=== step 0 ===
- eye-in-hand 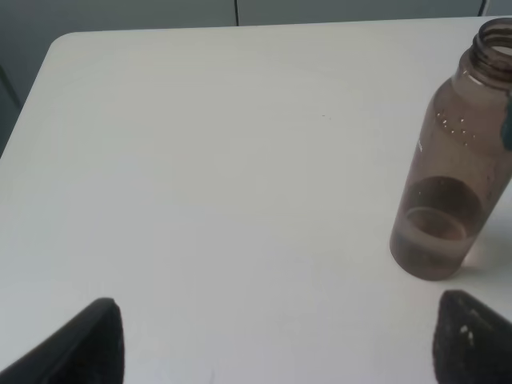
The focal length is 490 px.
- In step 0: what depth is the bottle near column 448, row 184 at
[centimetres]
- 31.7 centimetres
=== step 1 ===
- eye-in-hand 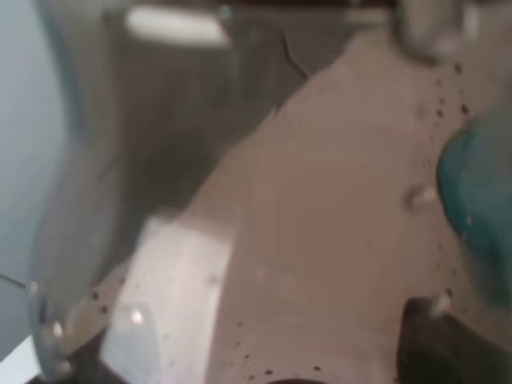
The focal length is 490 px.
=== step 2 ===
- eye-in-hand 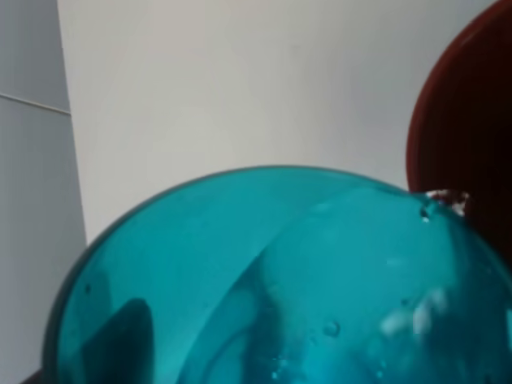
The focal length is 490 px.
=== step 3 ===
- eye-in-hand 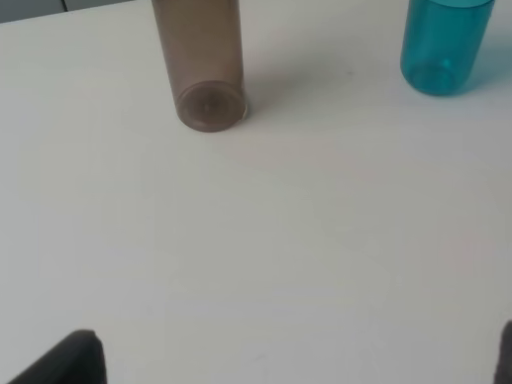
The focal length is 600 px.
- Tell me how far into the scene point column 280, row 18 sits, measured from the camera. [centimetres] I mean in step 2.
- 30.6 centimetres
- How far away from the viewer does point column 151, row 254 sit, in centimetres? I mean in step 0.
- 42.5 centimetres
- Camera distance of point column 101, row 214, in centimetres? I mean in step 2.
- 42.0 centimetres
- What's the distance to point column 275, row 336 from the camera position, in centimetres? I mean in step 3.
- 39.3 centimetres
